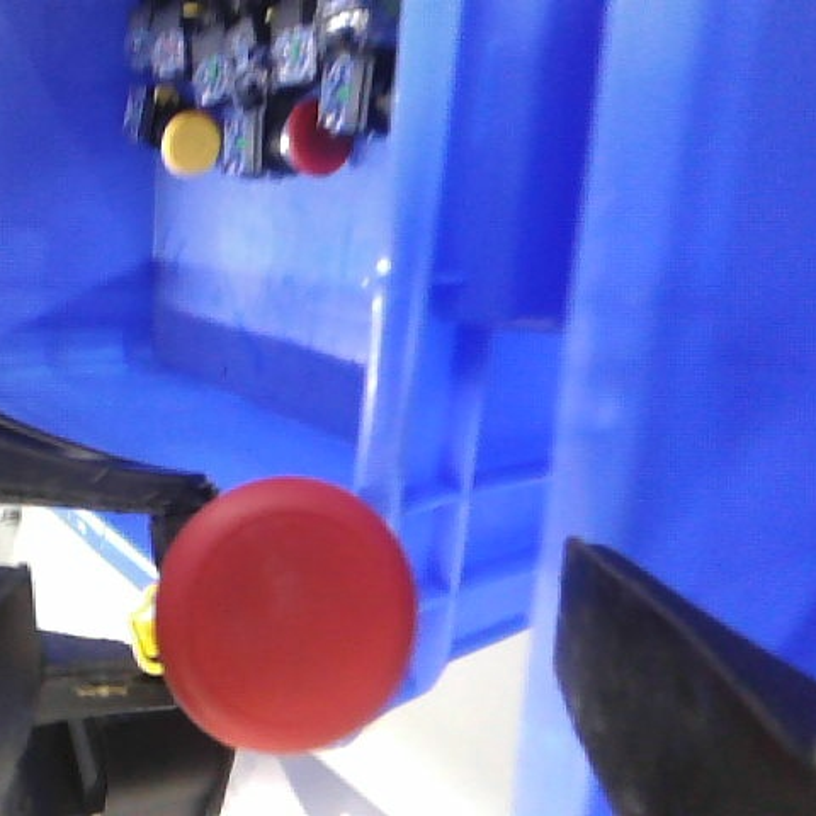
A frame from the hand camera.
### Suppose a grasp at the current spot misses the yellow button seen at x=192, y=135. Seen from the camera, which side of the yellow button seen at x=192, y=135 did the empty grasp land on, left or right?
Right.

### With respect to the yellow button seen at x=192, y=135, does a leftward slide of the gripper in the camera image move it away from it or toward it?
Toward it.

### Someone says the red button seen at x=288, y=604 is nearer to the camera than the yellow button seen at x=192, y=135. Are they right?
Yes.

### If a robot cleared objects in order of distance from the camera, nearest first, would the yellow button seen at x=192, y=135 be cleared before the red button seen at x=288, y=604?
No.

